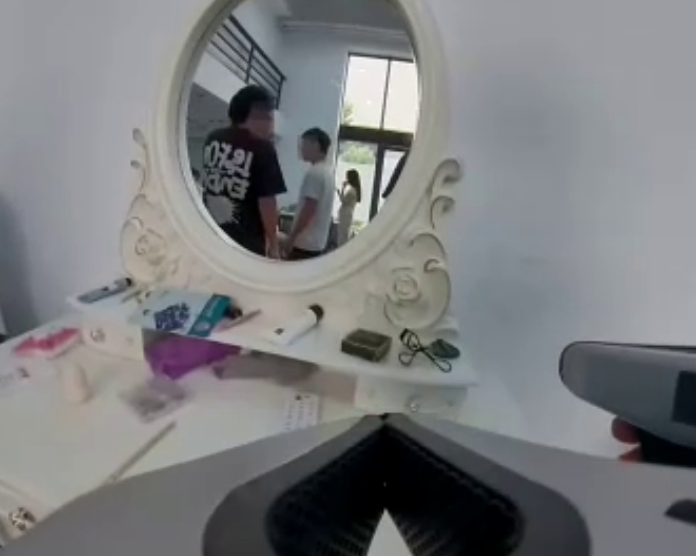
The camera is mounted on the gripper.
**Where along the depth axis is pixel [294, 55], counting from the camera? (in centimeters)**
49.5 centimeters

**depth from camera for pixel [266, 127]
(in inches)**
21.0 inches

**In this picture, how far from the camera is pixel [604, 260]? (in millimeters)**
513 millimeters

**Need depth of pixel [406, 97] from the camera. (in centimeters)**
47.9 centimeters

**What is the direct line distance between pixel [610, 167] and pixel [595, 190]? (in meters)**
0.059 meters

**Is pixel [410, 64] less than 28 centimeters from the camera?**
nope

